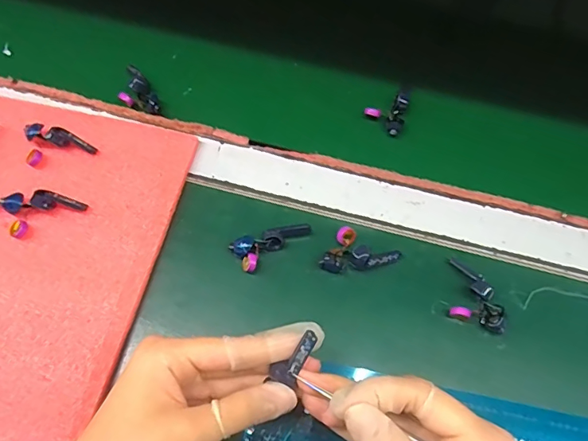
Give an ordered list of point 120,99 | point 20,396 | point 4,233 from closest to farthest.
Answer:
point 20,396, point 4,233, point 120,99

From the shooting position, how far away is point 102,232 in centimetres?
32.4

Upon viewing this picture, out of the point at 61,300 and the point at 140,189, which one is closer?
the point at 61,300

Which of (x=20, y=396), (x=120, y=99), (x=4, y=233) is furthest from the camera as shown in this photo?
(x=120, y=99)

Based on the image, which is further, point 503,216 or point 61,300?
point 503,216

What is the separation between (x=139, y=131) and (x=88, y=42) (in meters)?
0.10

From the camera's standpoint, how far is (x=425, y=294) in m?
0.32

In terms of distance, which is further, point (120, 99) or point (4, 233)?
point (120, 99)

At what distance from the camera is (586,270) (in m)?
0.33

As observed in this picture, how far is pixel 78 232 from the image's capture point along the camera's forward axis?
0.32 meters

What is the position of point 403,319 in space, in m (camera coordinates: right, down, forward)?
(0.071, 0.064, 0.312)

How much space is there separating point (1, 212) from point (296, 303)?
0.21m

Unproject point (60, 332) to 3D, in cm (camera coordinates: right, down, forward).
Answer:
(-14.2, 6.8, 29.6)

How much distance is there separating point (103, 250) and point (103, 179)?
2.13 inches

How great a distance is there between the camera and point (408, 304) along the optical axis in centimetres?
31.6

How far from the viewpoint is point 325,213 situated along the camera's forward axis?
0.34 meters

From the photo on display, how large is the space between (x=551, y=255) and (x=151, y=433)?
275 mm

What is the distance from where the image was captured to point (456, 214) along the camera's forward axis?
0.34 m

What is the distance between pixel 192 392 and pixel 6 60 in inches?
12.97

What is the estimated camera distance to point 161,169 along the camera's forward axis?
34.6 centimetres

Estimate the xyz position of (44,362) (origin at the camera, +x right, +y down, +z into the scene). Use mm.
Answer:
(-148, 84, 288)

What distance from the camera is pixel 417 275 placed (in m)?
0.32

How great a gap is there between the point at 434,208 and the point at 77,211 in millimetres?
247
